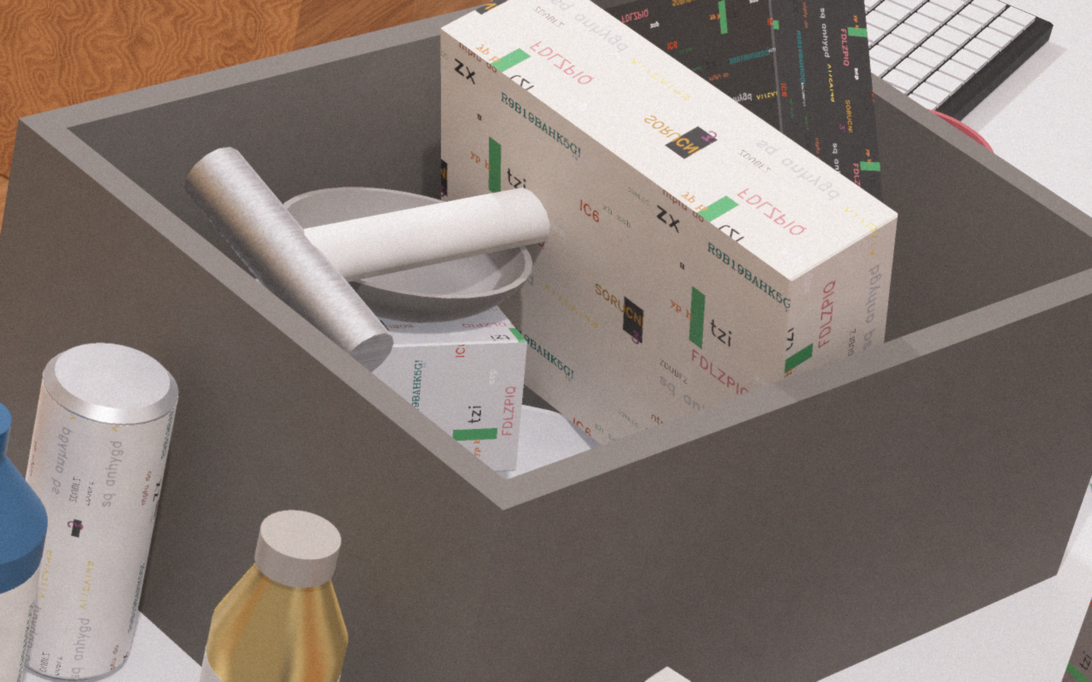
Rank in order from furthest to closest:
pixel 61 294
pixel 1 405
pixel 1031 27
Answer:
pixel 1031 27
pixel 61 294
pixel 1 405

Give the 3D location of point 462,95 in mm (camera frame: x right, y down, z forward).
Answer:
(-36, -105, 1598)

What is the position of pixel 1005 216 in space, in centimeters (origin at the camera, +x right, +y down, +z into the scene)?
(20.5, -5.6, 167.5)

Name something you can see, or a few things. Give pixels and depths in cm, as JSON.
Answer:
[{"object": "bottle", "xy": [281, 609], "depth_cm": 137.3}]

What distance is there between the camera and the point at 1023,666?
1656 millimetres

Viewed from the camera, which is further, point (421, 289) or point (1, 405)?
point (421, 289)

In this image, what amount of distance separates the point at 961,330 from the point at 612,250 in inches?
5.85

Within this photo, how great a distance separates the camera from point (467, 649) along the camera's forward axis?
4.609 feet

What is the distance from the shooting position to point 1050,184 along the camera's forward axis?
6.707 feet

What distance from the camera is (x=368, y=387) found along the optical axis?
1.420m

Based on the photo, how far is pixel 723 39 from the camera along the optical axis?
1.620m

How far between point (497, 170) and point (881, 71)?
0.523 m

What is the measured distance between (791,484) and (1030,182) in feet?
0.788

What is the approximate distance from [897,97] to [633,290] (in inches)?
8.47

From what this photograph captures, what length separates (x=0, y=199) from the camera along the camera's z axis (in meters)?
2.992

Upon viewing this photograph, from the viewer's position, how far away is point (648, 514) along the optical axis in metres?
1.444

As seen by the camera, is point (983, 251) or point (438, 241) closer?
point (438, 241)

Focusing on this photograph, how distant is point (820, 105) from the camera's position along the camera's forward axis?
63.62 inches
